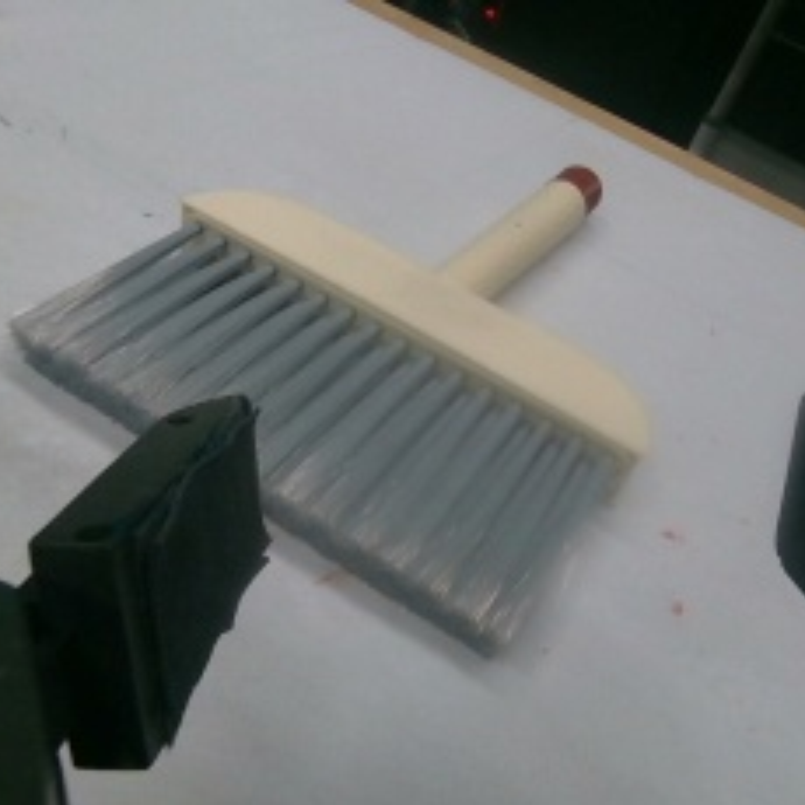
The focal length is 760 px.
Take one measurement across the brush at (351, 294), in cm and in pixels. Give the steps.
Physical size ≈ 15.6 cm
Edge pixels: (198, 196), (628, 472)
Apparent size = √((628 - 198)² + (472 - 196)²) = 511 px
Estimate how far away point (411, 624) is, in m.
0.175
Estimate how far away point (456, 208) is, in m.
0.334
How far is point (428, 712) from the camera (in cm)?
16.1
